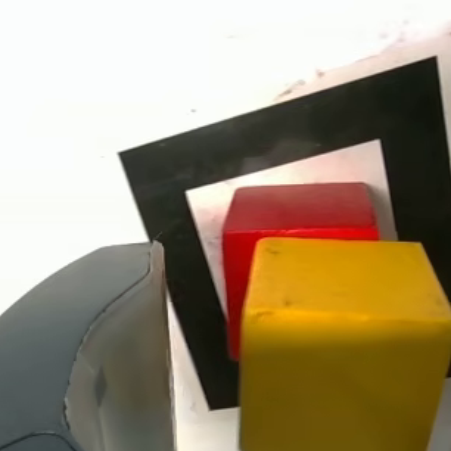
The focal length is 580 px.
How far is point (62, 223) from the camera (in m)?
0.206
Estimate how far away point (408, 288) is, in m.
0.118
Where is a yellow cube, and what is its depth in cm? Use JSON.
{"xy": [347, 324], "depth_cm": 11.1}
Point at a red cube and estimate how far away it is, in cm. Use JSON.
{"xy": [288, 210], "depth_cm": 16.1}
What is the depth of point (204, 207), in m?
0.192
